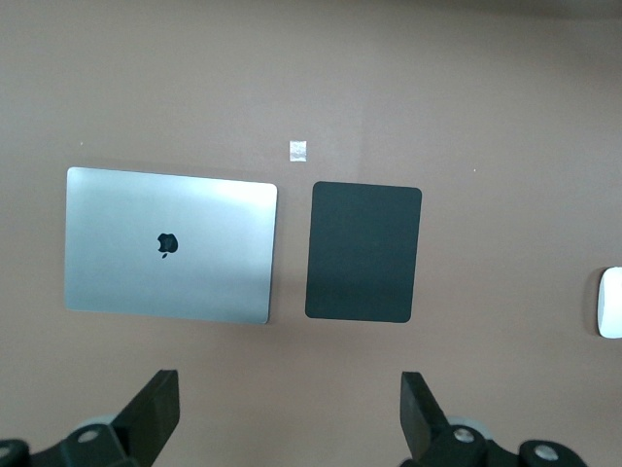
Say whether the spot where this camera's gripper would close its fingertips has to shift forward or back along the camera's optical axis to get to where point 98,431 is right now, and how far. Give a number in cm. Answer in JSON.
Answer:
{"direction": "back", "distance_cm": 5.5}

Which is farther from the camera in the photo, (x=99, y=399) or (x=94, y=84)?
(x=99, y=399)

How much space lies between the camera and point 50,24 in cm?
52.8

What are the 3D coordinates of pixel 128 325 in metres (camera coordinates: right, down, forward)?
(-0.284, 0.134, 0.574)

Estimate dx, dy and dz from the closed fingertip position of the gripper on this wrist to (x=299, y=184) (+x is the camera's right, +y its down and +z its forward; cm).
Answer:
(-1.1, -14.1, 39.5)

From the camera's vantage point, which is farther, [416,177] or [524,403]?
[524,403]

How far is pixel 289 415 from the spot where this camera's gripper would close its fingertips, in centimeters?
48.5

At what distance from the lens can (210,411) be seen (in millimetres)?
591

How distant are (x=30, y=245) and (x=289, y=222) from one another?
389 millimetres

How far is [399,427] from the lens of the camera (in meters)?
0.60

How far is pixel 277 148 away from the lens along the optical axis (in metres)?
0.55

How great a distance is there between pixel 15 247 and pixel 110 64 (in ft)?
1.00

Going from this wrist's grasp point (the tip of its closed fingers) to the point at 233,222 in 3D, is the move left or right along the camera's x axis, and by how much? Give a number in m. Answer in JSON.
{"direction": "left", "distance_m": 0.108}

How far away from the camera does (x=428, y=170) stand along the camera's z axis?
22.11 inches

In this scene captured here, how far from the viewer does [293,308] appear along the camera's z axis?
0.58 m

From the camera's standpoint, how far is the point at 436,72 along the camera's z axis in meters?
0.55

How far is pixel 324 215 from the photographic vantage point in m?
0.56

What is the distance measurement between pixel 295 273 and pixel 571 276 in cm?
43.0

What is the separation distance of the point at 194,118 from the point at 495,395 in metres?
0.63

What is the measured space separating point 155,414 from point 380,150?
0.49 m

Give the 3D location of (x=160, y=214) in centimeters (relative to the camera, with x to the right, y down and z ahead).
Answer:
(-22.4, -3.4, 55.0)

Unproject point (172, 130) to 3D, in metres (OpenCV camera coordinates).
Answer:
(-0.206, -0.156, 0.547)

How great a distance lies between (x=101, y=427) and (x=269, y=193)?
457mm

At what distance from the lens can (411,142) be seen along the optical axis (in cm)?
55.7
